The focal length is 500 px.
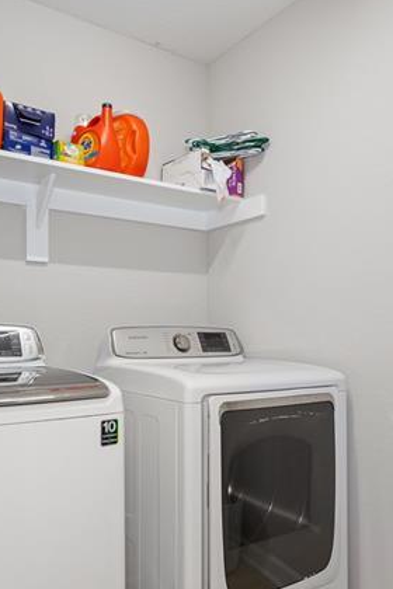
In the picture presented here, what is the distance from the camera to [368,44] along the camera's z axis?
1.88m

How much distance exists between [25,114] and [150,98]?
0.78 m

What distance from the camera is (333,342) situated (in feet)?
6.26

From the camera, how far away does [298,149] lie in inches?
83.8

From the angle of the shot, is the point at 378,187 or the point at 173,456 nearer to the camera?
the point at 173,456

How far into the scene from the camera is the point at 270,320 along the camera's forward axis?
7.18 feet

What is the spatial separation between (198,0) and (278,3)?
336 mm

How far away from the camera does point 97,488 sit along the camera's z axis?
3.59 feet

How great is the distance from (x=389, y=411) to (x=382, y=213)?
681mm

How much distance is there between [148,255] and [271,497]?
125 centimetres

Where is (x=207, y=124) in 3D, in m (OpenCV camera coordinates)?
(0.05, -0.86, 2.67)

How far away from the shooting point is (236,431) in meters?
1.47

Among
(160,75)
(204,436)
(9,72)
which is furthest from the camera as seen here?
(160,75)

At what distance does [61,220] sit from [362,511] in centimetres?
164

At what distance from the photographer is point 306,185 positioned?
2076mm

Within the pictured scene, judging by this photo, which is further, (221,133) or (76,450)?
(221,133)

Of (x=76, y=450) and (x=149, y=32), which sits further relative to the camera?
(x=149, y=32)

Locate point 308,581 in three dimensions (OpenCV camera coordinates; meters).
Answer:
(0.37, 0.95, 1.57)

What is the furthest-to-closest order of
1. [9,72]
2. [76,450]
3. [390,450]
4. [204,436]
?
1. [9,72]
2. [390,450]
3. [204,436]
4. [76,450]

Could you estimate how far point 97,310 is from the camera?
218 centimetres

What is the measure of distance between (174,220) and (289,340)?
32.3 inches

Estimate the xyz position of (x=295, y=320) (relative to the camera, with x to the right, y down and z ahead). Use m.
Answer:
(0.41, 0.12, 2.08)

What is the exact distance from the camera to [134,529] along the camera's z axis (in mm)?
1609
